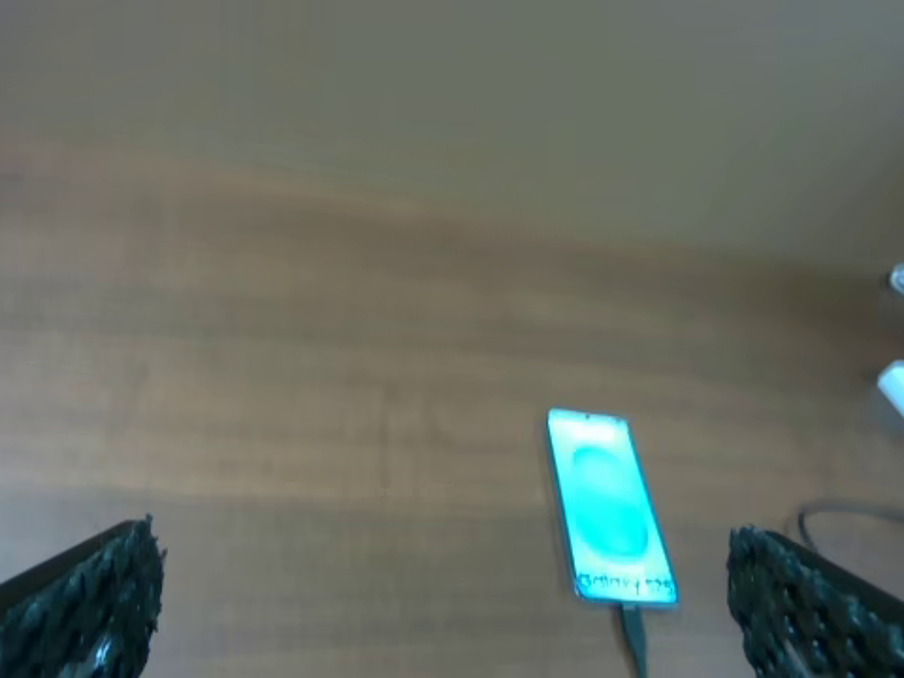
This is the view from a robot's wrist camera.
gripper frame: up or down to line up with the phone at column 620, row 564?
down

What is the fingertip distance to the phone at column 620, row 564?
0.332 meters

